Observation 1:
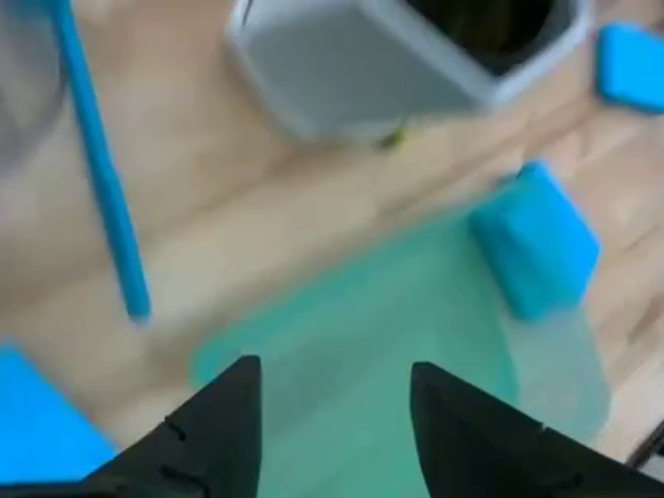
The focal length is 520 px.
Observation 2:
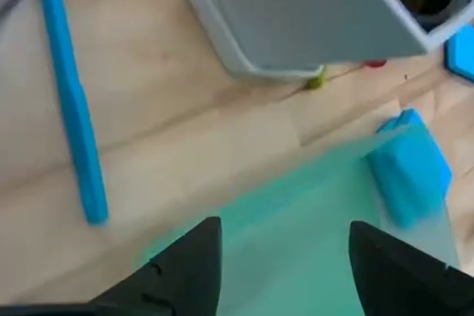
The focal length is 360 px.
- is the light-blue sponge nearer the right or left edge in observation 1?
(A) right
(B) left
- (A)
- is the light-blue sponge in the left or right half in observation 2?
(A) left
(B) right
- (B)
